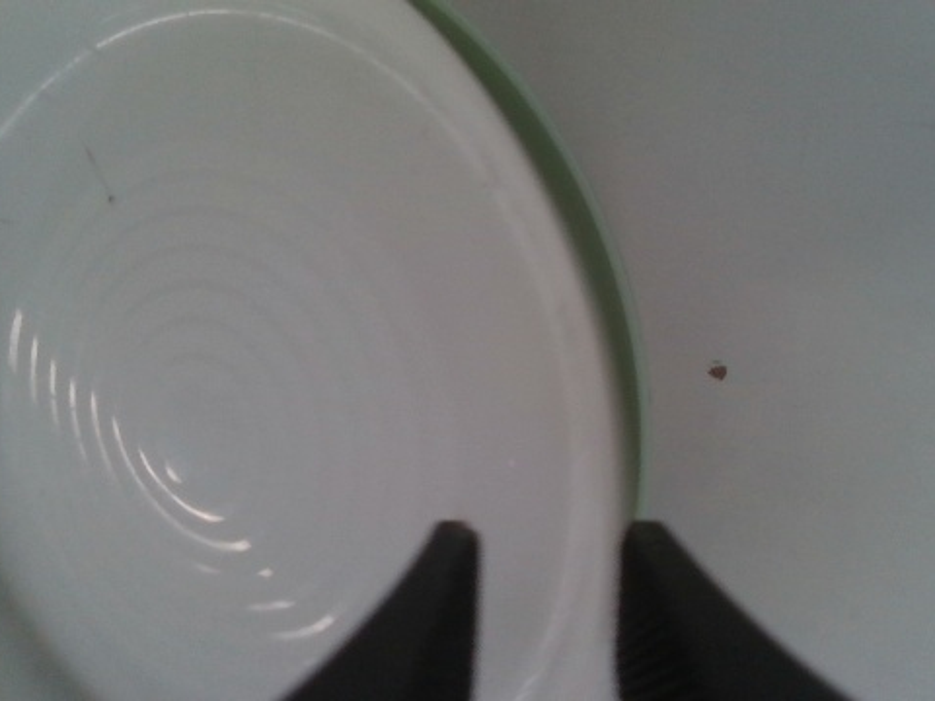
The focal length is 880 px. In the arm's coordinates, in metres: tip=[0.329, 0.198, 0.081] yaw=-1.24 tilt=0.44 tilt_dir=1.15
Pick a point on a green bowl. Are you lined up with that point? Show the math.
Green bowl: pixel (602, 275)
Where the gripper would land: (640, 484)
Gap right in the image ≈ -0.008 m
Gap up in the image ≈ 0.043 m
Image right, in the arm's axes = (cos(yaw), sin(yaw)) = (cos(-1.24), sin(-1.24)) = (0.325, -0.946)
Image up, in the arm's axes = (-sin(yaw), cos(yaw)) = (0.946, 0.325)
Move = gap right × image right + gap up × image up = -0.008 × (0.325, -0.946) + 0.043 × (0.946, 0.325) = (0.038, 0.022) m
Goal = tip + move = (0.329, 0.198) + (0.038, 0.022) = (0.367, 0.220) m
Length of the move = √(0.038² + 0.022²) = 0.044 m
Lined up (within 0.02 m)? 0.044 ≥ 0.02, so no
